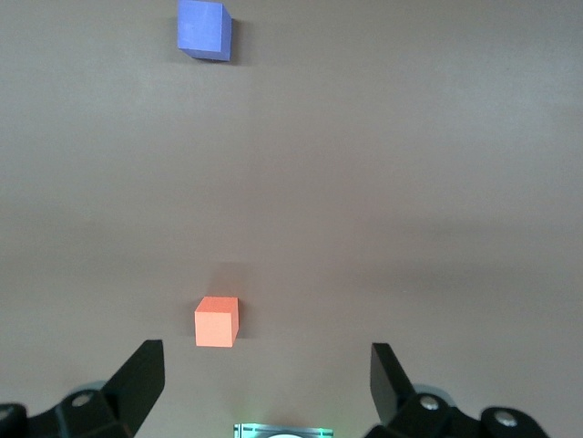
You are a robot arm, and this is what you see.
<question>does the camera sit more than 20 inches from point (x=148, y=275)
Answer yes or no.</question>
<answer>Yes</answer>
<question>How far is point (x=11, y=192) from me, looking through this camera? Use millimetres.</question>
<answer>591 millimetres</answer>
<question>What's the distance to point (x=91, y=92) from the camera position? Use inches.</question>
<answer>21.7 inches</answer>
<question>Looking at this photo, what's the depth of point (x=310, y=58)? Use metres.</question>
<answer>0.532 metres</answer>
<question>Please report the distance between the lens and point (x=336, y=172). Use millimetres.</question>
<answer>571 millimetres</answer>
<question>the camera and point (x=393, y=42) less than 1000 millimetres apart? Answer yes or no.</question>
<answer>Yes</answer>
